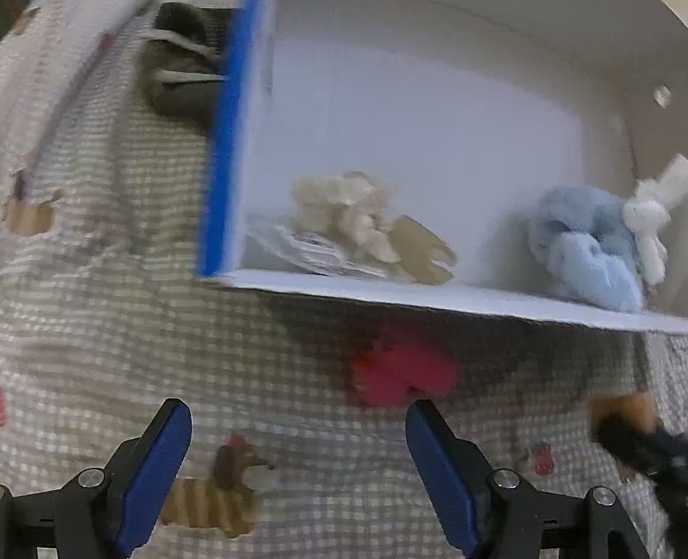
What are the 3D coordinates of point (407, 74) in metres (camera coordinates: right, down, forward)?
(0.044, -0.133, 0.212)

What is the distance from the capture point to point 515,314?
0.098 meters

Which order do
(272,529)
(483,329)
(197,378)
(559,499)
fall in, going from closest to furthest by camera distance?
(559,499), (272,529), (197,378), (483,329)

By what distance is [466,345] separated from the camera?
0.666ft

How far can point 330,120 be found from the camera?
0.204m

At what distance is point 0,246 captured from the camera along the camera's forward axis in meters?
0.156

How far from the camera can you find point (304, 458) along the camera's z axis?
155mm

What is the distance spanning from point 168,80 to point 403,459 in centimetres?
27.5

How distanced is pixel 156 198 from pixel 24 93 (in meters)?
0.153

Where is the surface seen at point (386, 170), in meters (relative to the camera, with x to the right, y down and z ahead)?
(0.026, -0.064, 0.210)

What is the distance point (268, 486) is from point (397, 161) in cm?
18.7

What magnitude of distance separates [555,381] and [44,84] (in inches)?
16.41

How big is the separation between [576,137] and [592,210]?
0.305 ft

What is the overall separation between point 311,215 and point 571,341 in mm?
198

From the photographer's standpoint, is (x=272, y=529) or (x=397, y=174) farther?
(x=397, y=174)

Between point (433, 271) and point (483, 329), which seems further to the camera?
point (483, 329)

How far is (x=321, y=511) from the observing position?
147 millimetres

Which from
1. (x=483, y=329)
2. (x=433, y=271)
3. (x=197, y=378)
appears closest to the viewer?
(x=197, y=378)

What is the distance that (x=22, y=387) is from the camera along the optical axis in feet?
0.438

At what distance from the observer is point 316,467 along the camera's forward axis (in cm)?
15.5

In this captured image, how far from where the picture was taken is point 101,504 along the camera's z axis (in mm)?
55

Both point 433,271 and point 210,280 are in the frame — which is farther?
point 433,271

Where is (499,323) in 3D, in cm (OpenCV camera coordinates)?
(9.8, 2.6, 21.5)
